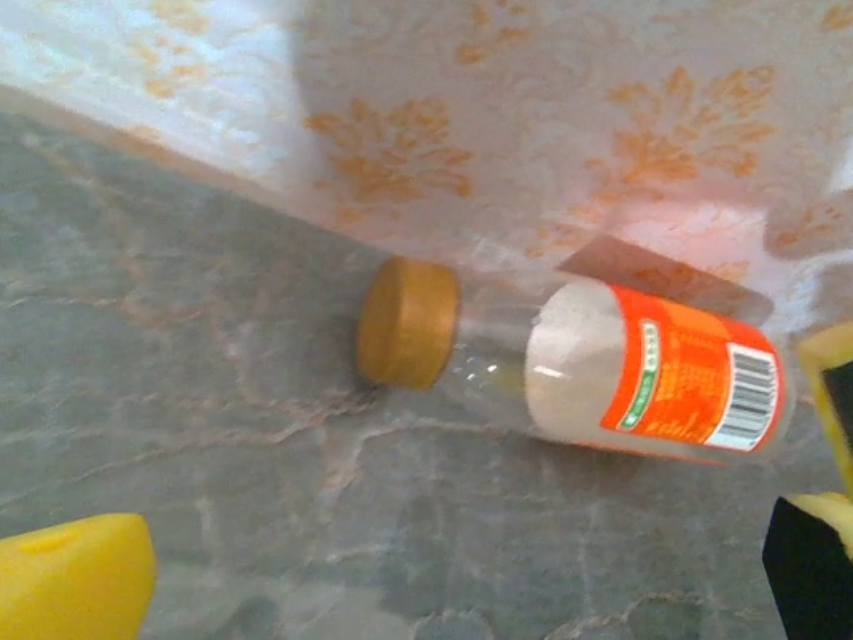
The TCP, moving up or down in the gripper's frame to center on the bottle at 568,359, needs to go 3.1 centimeters down.
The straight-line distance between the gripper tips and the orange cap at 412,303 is 9.1 centimeters.
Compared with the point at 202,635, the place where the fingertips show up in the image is higher.
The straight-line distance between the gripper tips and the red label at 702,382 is 14.3 centimeters.
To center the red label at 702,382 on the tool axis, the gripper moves 8.2 centimeters right and 4.5 centimeters down.
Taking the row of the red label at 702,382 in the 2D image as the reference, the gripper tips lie below it.
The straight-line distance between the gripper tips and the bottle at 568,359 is 11.0 centimeters.
